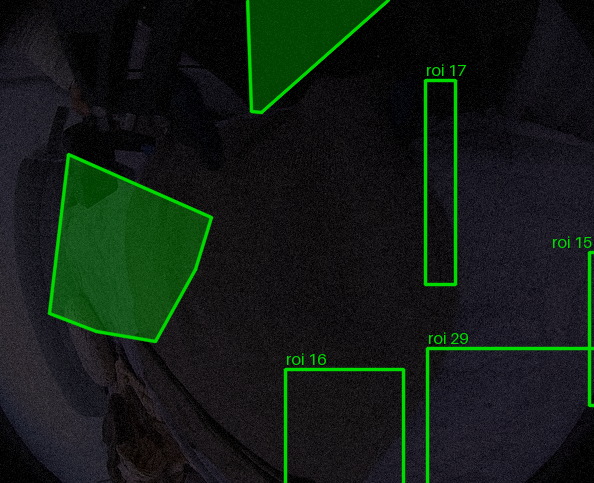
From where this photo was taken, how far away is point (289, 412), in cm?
about 11.2 centimeters
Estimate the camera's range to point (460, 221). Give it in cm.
about 6.4 centimeters
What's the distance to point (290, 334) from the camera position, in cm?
about 10.0 centimeters
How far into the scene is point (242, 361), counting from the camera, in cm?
about 12.7 centimeters
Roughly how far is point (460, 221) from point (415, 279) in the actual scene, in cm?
about 2.6 centimeters
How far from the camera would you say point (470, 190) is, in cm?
about 6.3 centimeters
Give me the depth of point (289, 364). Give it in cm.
about 10.4 centimeters
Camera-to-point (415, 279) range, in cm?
about 6.8 centimeters
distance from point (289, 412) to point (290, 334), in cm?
about 6.8 centimeters
